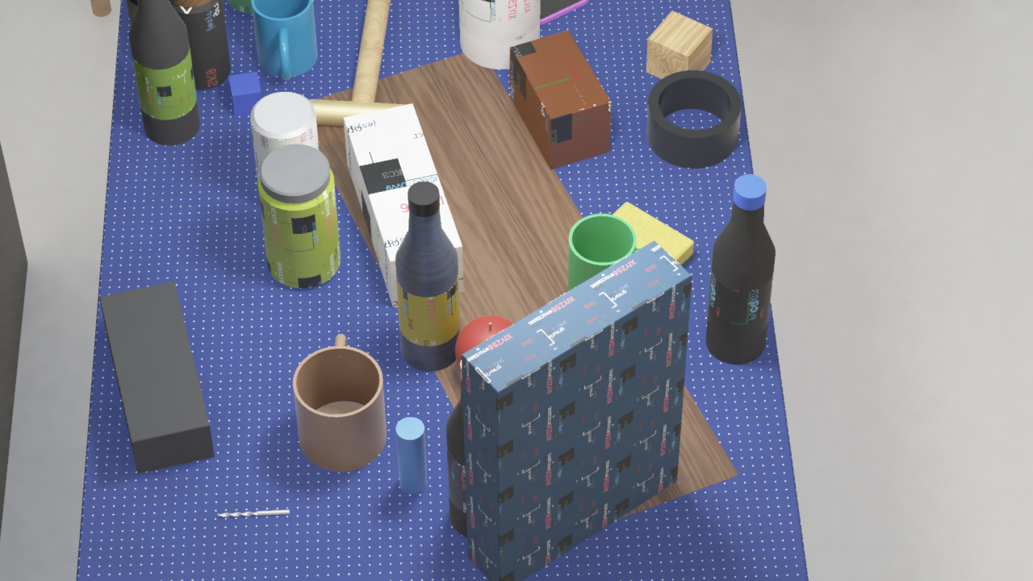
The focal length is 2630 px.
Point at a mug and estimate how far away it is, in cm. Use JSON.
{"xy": [285, 36], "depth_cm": 279.3}
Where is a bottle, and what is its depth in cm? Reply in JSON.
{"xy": [427, 284], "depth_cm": 249.6}
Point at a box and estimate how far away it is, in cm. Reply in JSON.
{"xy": [575, 414], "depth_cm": 230.2}
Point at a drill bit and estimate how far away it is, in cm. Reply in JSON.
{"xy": [257, 513], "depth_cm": 248.8}
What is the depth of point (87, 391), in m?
3.43
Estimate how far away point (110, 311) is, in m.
2.58
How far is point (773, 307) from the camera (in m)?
3.52
